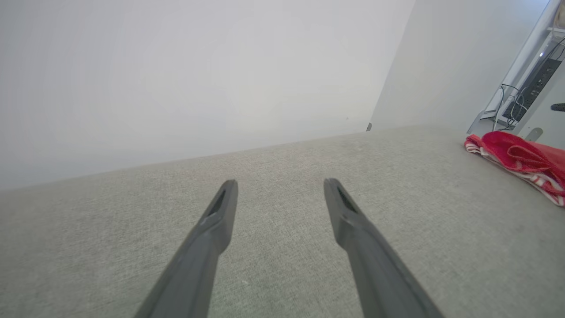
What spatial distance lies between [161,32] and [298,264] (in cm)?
33.9

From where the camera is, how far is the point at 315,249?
160mm

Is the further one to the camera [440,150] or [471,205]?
[440,150]

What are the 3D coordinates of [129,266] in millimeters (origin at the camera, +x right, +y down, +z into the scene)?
(-99, 77, 139)

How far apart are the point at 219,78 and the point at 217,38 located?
2.49 inches

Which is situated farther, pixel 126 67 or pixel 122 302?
pixel 126 67

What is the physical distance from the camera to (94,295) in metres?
0.12

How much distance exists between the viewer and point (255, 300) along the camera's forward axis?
130 millimetres

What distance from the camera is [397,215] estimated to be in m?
0.19

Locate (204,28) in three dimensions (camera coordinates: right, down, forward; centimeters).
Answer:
(-11.1, -18.4, 31.8)

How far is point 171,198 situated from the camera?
19.0 cm

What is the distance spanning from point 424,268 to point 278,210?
12.0cm

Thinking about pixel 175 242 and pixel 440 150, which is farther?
pixel 440 150

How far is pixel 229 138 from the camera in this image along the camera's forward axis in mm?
440

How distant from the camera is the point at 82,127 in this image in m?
0.31

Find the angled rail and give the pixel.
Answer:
[524, 57]

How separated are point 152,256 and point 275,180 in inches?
4.73

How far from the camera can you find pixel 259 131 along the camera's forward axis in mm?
466

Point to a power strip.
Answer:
(531, 91)
